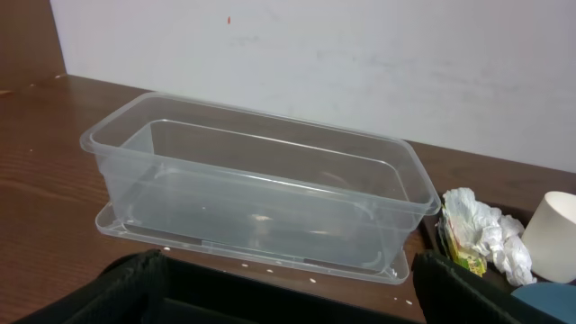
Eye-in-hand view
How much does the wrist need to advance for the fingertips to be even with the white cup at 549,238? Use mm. about 174 millimetres
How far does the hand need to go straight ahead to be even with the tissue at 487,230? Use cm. about 20.2 centimetres
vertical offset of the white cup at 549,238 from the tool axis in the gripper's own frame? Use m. down: 0.138 metres
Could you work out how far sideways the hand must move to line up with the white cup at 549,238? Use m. right: 0.280 metres
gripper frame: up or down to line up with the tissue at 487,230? down
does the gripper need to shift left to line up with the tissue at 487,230 no
